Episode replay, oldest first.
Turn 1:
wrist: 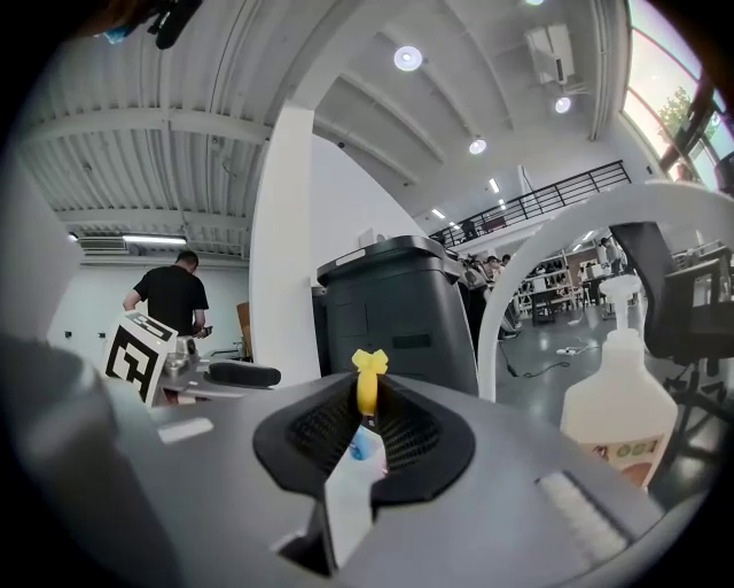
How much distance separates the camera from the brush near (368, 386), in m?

0.10 m

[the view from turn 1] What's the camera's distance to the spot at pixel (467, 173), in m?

4.28 m

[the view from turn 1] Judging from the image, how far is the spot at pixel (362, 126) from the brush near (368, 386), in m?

5.20 m

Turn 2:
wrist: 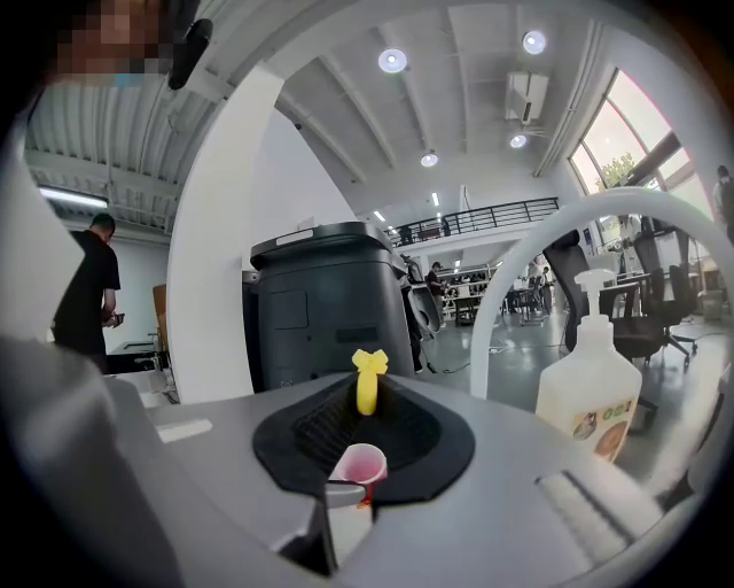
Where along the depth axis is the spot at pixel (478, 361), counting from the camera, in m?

0.12 m

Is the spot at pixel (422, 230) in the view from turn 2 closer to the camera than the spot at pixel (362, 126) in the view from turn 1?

No

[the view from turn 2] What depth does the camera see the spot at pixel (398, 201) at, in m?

5.54 m

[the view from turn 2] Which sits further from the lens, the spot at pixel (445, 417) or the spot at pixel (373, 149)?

The spot at pixel (373, 149)

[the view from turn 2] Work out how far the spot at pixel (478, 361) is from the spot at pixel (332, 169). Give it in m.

6.01 m

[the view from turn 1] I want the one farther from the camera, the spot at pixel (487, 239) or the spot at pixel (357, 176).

The spot at pixel (487, 239)

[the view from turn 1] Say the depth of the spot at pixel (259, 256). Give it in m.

0.58 m

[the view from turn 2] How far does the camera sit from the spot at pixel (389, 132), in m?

3.72 m

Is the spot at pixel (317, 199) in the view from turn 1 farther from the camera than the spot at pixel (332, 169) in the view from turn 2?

No

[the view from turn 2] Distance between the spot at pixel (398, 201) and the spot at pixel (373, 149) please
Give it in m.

1.88 m

